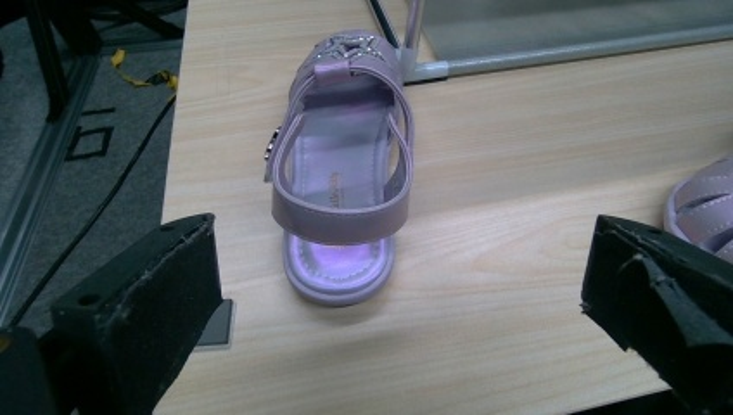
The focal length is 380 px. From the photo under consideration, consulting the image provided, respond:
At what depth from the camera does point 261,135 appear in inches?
9.45

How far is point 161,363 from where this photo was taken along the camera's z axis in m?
0.069

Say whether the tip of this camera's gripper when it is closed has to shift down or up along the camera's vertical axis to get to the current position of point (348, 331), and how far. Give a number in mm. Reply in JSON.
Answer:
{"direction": "down", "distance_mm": 49}

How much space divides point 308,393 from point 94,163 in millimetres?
1191

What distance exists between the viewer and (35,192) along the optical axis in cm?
99.3

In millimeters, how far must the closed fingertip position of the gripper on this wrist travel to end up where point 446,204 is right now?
103

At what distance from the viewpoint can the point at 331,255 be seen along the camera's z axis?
18.2 centimetres

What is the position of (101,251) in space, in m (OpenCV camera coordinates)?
(-0.645, 0.106, 0.905)

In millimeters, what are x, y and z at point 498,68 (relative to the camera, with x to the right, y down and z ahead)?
(97, -102, 274)

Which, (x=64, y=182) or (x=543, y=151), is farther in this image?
(x=64, y=182)

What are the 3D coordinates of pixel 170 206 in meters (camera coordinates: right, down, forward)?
(-0.110, -0.001, 0.209)

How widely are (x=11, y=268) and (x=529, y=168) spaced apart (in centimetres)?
114.7

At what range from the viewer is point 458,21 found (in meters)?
0.311

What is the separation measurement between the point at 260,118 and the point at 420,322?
166 millimetres

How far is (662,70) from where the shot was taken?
0.916 feet

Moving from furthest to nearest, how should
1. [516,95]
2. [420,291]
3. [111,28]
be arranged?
1. [111,28]
2. [516,95]
3. [420,291]

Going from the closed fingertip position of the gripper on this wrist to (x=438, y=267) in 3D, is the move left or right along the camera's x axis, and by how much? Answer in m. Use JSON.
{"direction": "right", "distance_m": 0.026}

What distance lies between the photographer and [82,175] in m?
1.030

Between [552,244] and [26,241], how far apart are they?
3.865 feet

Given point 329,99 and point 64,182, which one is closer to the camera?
point 329,99

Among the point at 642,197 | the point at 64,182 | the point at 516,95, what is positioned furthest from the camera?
the point at 64,182

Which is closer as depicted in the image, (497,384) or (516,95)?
(497,384)

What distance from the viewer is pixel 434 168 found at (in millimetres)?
225

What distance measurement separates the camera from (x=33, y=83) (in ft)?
4.054

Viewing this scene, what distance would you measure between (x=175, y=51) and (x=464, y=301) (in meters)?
1.543

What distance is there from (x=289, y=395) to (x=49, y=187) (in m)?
1.191

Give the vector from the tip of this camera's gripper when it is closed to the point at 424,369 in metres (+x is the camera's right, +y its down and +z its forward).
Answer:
(0.015, 0.062, 0.047)
